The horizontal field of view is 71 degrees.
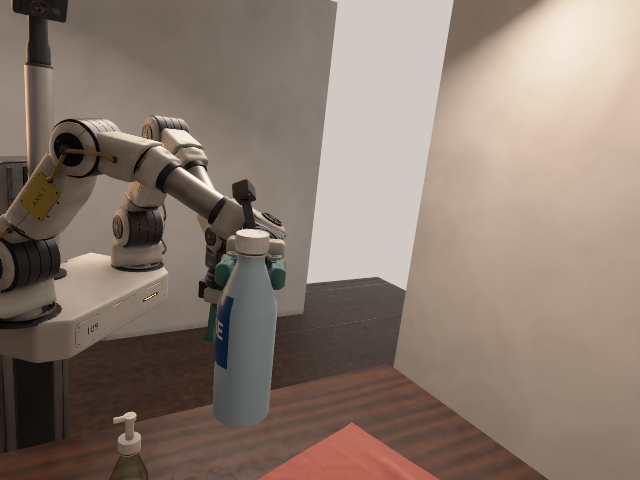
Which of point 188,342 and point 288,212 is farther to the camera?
point 288,212

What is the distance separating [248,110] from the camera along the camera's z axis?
292.8cm

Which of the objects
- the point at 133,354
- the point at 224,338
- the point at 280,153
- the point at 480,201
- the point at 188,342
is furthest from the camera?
the point at 280,153

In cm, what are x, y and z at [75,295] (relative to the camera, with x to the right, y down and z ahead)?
(-51.5, 11.7, 94.1)

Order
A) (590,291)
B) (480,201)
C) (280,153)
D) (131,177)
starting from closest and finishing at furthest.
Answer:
(131,177)
(590,291)
(480,201)
(280,153)

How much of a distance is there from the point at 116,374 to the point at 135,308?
1695 millimetres

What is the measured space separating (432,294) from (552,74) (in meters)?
1.123

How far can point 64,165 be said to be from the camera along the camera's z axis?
68.8 cm

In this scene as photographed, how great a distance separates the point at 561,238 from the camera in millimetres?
1719

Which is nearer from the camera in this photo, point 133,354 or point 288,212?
point 133,354

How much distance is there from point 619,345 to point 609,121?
0.785 metres

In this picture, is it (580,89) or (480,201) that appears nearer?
(580,89)

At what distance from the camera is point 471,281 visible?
207.9 centimetres

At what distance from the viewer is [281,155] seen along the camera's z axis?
10.292ft

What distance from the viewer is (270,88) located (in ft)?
9.747

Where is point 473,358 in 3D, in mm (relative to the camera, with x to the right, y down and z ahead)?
(716, 553, 2082)

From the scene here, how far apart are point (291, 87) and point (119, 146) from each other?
8.357 ft

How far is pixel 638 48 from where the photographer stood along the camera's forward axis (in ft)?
4.871

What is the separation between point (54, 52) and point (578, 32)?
7.947 ft

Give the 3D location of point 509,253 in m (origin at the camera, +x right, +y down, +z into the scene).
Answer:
(0.810, 0.058, 1.909)

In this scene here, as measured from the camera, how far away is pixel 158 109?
8.647 ft

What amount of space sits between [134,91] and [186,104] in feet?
0.981

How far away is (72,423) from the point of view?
2.038 meters
